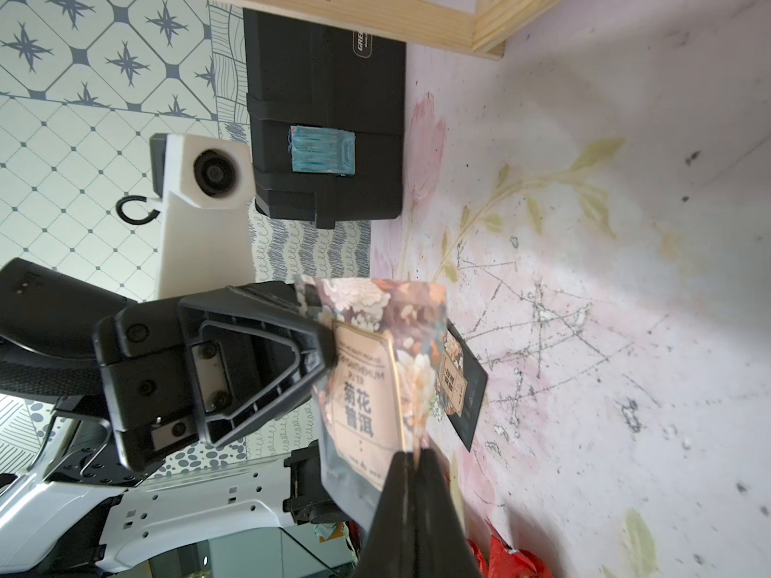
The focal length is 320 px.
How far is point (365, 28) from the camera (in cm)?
18.9
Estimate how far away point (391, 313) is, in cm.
10.2
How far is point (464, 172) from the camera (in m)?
0.273
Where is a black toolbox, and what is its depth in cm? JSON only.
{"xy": [326, 77], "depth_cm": 35.9}
